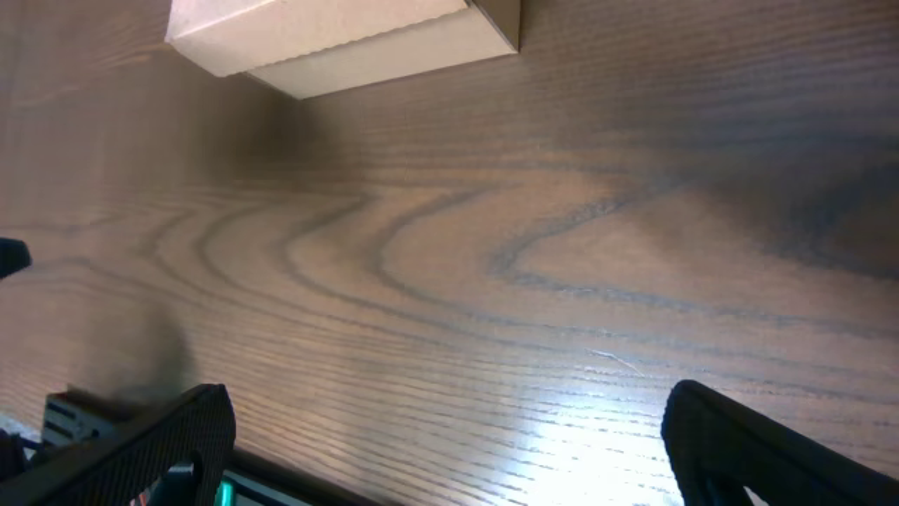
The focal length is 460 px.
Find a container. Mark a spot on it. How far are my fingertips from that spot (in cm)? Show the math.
Where the fingertips would meet: pixel (444, 418), depth ≈ 9.5 cm
Container: pixel (339, 35), depth ≈ 25.3 cm
Forward = object depth - fingertip depth = 25.3 - 9.5 = 15.8 cm
Right of the fingertips ≈ -5.9 cm
Down from the fingertips ≈ -15.5 cm
Straight-line distance = √(forward² + right² + down²) = √(15.8² + (-5.9)² + (-15.5)²) = 22.9 cm
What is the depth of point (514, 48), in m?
0.269
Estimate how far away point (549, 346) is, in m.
0.246
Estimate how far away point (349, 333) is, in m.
0.319
